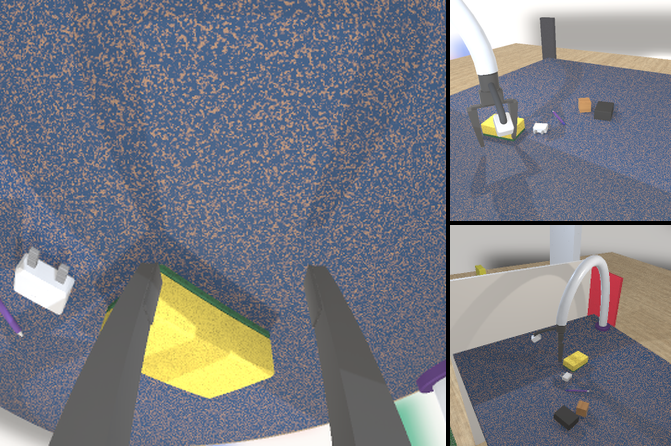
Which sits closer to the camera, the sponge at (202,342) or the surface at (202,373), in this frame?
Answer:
Should be the sponge at (202,342).
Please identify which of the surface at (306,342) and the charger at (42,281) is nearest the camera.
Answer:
It looks like the charger at (42,281) is nearer.
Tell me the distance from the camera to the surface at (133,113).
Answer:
That's 4.6 inches.
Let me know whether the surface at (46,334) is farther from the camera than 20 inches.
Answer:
No.
